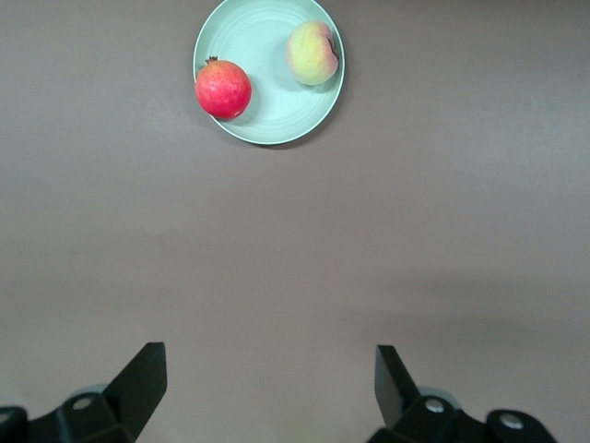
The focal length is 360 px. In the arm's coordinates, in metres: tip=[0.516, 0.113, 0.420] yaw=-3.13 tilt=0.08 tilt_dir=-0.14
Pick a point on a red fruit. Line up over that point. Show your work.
Red fruit: pixel (222, 85)
Where the gripper would land: (308, 232)
Offset right in the picture ~ -0.112 m
Offset up in the picture ~ 0.213 m
Picture right, in the arm's axes = (cos(yaw), sin(yaw)) = (cos(-3.13), sin(-3.13)) = (-1.000, -0.012)
Picture up, in the arm's axes = (-sin(yaw), cos(yaw)) = (0.012, -1.000)
Move = offset right * picture right + offset up * picture up = -0.112 * (-1.000, -0.012) + 0.213 * (0.012, -1.000) = (0.115, -0.212) m
Goal = tip + move = (0.516, 0.113) + (0.115, -0.212) = (0.631, -0.099) m
Length of the move = sqrt(0.115**2 + (-0.212)**2) = 0.241 m
Already lined up (within 0.02 m)? 0.241 >= 0.02, so no
